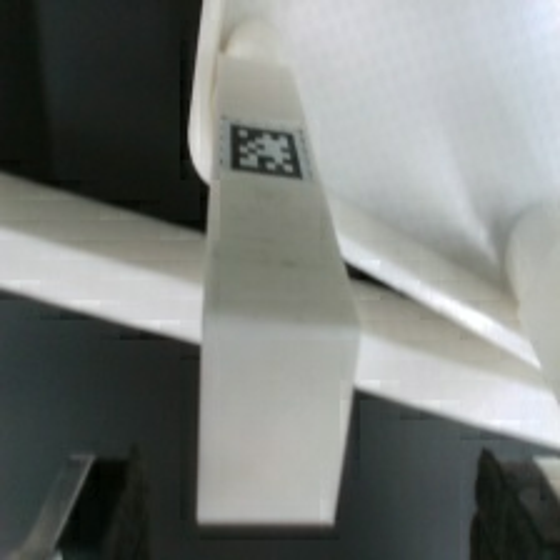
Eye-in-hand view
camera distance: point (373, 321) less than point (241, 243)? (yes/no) no
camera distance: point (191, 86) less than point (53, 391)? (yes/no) yes
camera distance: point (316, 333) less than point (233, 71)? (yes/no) yes
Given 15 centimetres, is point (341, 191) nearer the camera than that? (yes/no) no
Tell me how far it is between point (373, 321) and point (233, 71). ~12 centimetres
